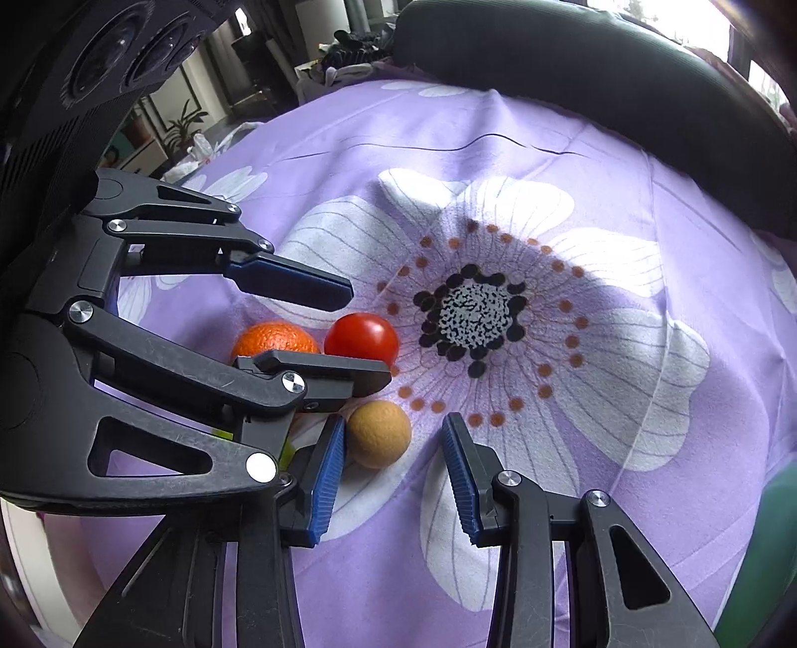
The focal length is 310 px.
[request] Check this for me: is the small tan fruit seen at (380,430) narrower than 5 cm?
[reply] yes
[request] How far should the small tan fruit seen at (380,430) move left/right, up/down and forward/back, in the camera's frame, to reach where the orange seen at (267,336) is? In cm, please. Count right and up and forward as positive.
[reply] [-4.6, 3.5, 0.5]
